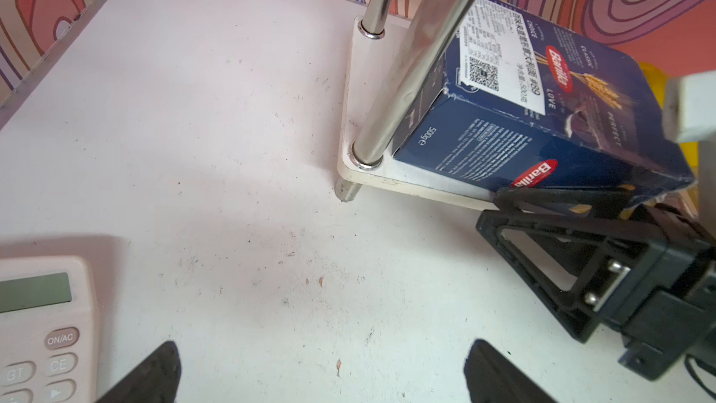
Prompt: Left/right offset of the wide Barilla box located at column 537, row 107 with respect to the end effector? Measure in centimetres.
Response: right by 15.5 cm

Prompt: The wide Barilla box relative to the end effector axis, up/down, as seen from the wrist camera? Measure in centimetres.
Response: up by 4.9 cm

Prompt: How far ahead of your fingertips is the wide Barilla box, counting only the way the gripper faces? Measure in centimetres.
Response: 14.7 cm

